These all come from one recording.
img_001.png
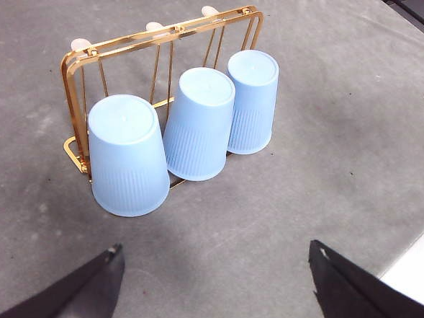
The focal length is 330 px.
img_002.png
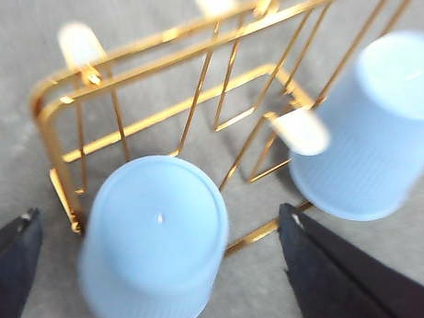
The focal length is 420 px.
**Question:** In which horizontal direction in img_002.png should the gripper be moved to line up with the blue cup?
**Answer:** Right.

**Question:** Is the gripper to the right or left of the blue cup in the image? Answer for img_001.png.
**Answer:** Right.

